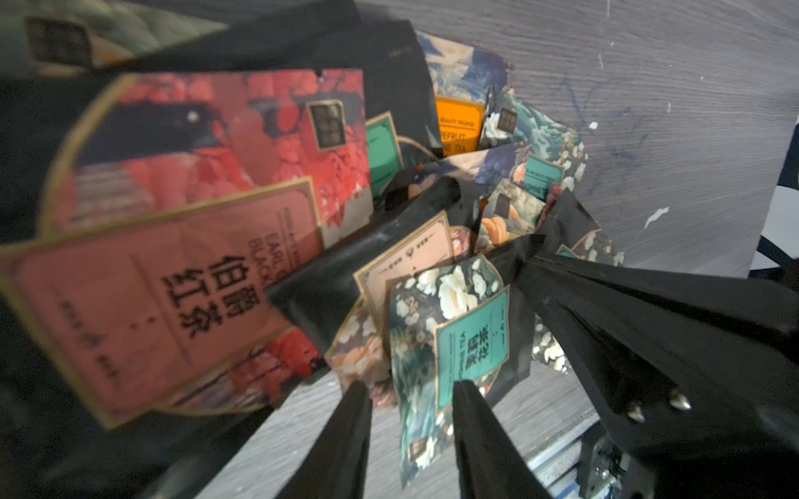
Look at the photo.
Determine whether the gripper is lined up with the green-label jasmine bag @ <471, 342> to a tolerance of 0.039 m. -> yes
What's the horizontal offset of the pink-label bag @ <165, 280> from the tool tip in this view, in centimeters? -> left: 4.7 cm
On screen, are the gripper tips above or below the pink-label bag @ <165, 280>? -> below
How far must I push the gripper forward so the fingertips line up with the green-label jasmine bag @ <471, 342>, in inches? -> 0.6 in
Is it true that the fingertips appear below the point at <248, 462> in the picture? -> no
